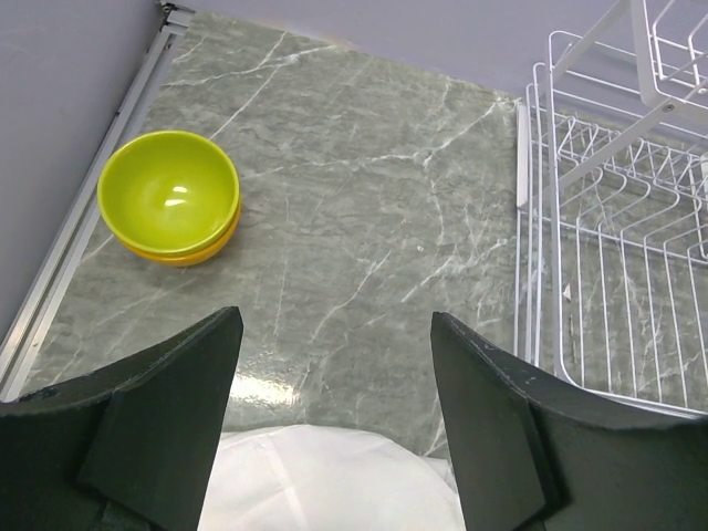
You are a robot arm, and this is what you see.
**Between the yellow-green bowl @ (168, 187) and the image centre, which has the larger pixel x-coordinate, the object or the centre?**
The centre

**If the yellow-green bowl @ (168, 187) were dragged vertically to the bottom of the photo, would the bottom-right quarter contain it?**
No

